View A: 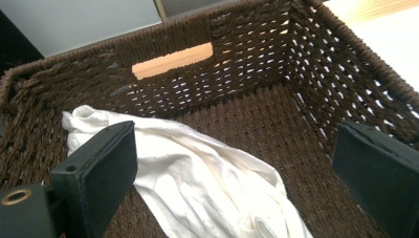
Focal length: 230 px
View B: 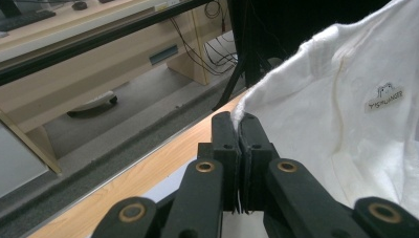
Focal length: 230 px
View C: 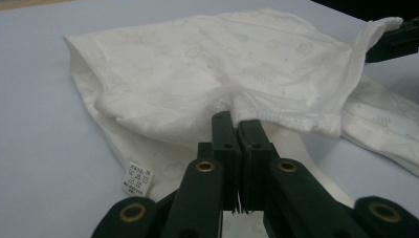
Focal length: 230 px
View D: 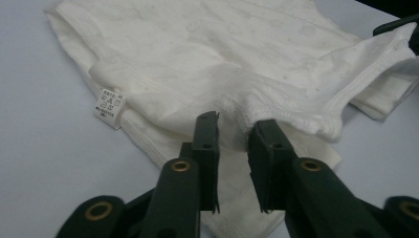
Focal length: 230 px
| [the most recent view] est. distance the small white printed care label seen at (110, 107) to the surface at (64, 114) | 2.9 centimetres. |
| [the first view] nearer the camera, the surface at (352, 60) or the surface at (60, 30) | The surface at (352, 60). |
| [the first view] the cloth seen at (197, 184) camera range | 17.1 centimetres. |
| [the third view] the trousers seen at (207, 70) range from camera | 20.9 centimetres. |
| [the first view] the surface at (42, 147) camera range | 19.2 centimetres. |
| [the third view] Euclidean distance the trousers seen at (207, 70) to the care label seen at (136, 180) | 11.7 centimetres. |
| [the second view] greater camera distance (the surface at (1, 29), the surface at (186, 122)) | The surface at (186, 122). |
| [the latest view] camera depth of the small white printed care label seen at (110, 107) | 14.2 centimetres. |
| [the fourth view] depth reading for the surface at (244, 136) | 9.6 centimetres. |
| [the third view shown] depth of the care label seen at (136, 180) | 13.9 centimetres. |
